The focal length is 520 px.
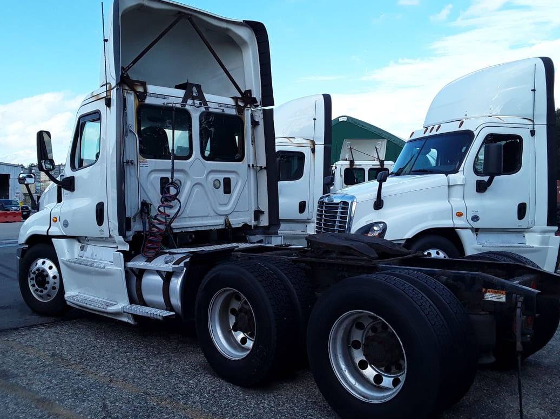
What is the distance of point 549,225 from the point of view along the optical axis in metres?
7.47

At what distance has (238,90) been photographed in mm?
6758

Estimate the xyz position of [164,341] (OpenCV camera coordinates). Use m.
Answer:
(-1.25, 1.43, 5.63)

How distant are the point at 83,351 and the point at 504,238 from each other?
226 inches

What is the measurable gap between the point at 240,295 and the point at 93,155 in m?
2.74

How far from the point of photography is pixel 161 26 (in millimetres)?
6281

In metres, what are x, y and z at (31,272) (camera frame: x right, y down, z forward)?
(-3.20, 0.80, 6.63)

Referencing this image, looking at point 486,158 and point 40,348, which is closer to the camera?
point 40,348

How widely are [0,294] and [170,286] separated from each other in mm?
4706

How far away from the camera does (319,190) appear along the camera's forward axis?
10.3 meters

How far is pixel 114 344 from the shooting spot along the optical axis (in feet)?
18.1

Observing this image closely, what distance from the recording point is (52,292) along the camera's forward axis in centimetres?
646

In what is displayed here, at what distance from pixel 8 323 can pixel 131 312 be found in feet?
7.28

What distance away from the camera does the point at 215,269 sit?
4571 millimetres

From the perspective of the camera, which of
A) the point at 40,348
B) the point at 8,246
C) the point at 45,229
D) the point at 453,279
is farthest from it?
the point at 8,246

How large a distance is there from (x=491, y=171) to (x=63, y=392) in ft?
18.2

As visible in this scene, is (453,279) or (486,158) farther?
(486,158)

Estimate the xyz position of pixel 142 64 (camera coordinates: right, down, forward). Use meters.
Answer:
(-1.71, -1.81, 6.42)

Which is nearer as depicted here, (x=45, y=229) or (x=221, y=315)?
(x=221, y=315)

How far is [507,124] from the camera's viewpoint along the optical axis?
7.44 m

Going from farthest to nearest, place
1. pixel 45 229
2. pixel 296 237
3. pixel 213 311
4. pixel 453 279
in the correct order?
pixel 296 237
pixel 45 229
pixel 213 311
pixel 453 279

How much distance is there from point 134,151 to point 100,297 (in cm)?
167

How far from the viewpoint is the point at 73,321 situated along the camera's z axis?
6.54m
